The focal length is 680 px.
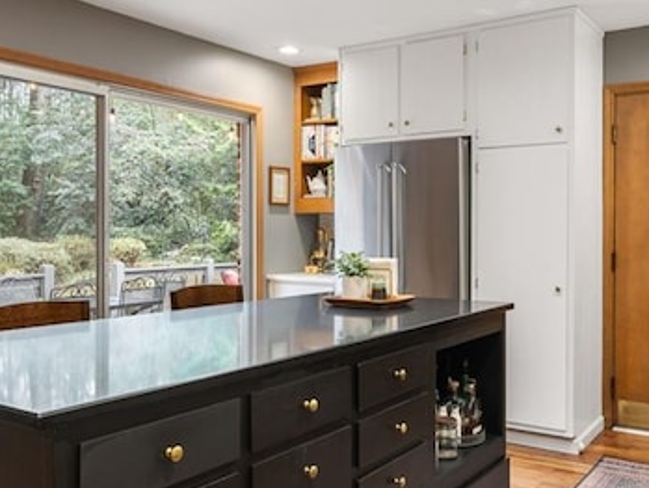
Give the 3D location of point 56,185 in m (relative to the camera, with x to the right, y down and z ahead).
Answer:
(-1.40, -0.31, 3.68)

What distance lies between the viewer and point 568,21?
358 centimetres

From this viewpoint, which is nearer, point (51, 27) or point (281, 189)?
point (51, 27)

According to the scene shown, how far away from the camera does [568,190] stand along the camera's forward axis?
11.9ft

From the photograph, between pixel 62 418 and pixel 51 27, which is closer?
pixel 62 418

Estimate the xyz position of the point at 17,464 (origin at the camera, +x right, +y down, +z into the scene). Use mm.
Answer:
(-513, 370, 1171)

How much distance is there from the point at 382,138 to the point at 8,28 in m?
2.15

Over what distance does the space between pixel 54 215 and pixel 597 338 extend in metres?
3.13

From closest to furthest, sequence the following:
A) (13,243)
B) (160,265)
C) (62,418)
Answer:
(62,418) < (13,243) < (160,265)

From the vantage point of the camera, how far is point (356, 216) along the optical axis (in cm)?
437

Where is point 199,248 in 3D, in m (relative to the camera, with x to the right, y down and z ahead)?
(-0.81, 0.03, 4.50)

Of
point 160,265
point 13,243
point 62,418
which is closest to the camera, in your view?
point 62,418

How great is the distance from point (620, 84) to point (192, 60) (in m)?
2.61

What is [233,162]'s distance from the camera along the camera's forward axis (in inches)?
186

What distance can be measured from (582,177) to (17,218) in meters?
2.99

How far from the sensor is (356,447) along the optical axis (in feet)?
6.09

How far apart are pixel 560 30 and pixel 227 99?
2.14m

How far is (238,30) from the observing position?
414cm

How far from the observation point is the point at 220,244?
183 inches

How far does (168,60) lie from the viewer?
4143 mm

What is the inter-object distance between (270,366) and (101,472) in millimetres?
440

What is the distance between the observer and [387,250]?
165 inches
